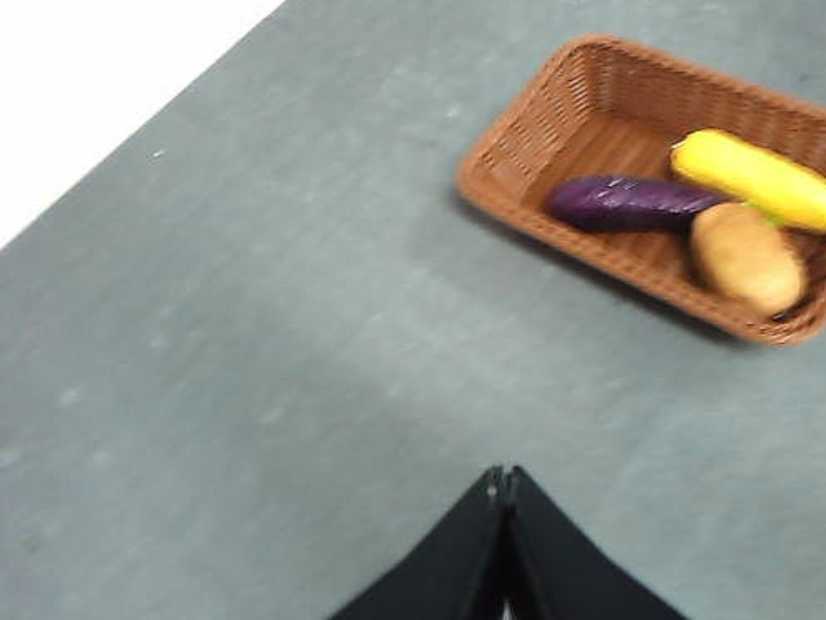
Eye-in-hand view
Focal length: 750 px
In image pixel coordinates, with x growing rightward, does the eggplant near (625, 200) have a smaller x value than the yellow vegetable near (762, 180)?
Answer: Yes
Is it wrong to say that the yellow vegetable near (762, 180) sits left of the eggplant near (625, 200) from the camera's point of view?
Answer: Yes
